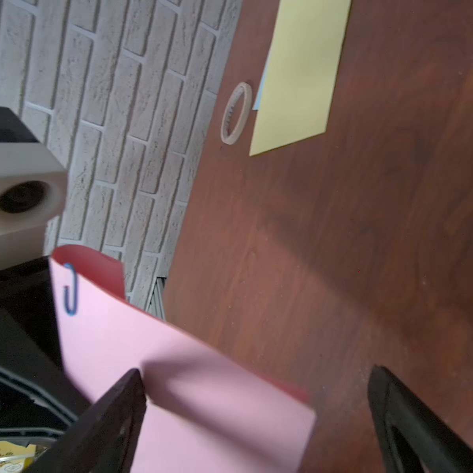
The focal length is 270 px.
Prompt: Which way should the blue paperclip at x=67, y=265 slide to reach the farther side edge of the photo, right or left?
[A] left
[B] right
Response: B

Prompt: Turn this photo upside down. Is the blue paperclip at x=67, y=265 then to the left or right of the gripper?
[A] left
[B] right
Response: B

